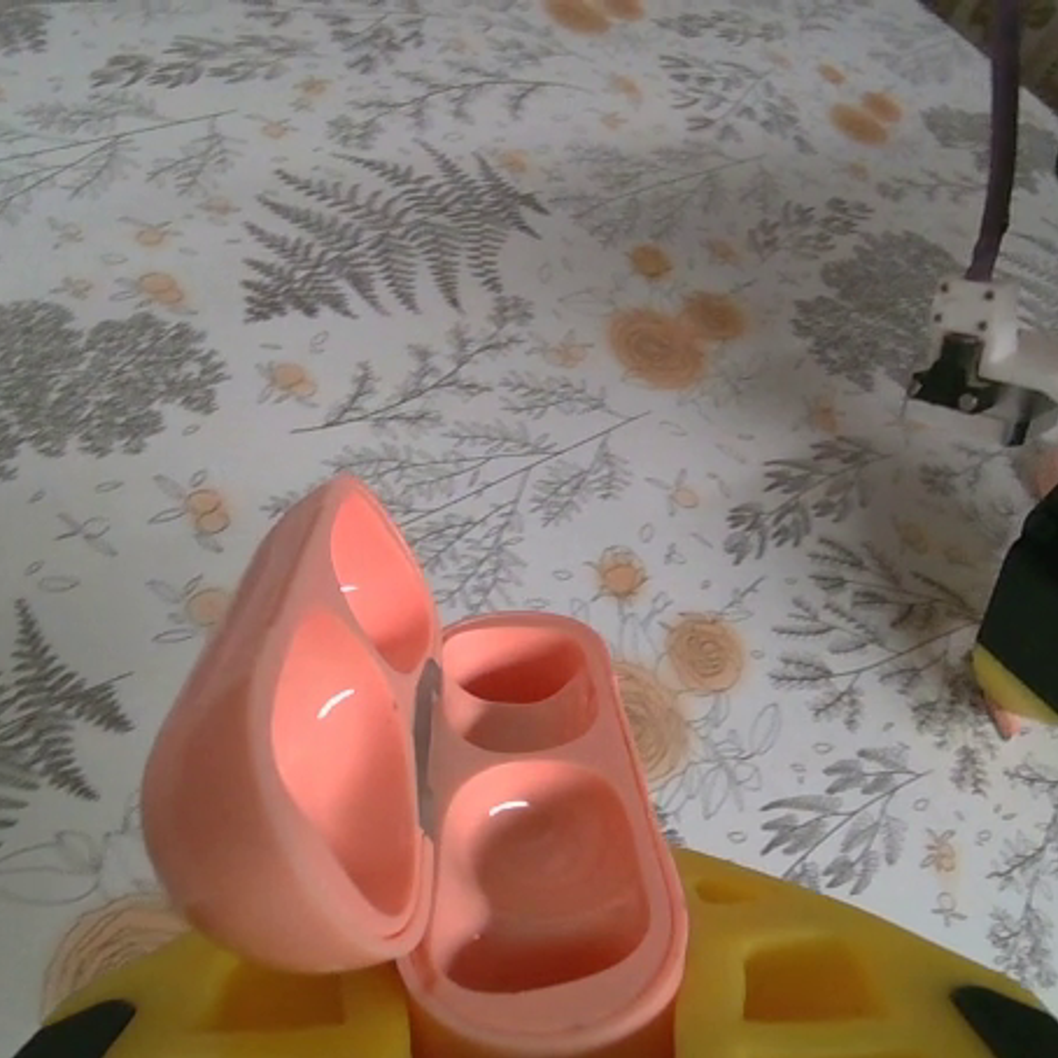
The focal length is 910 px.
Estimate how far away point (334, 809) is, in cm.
6.4
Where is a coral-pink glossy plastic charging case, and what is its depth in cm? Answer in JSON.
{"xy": [381, 786], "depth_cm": 7.1}
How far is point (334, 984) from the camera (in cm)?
6.9
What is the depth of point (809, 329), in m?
0.420
